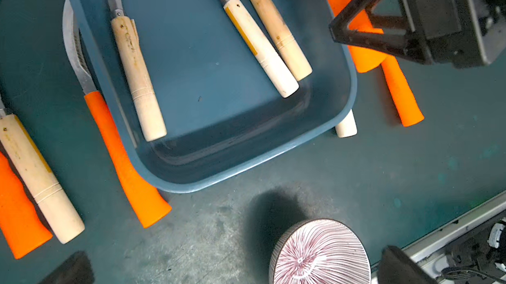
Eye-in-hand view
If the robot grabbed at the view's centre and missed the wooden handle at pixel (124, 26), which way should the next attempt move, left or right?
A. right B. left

B

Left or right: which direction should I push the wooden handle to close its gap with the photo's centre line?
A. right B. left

A

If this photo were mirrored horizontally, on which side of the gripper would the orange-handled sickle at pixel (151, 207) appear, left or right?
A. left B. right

B

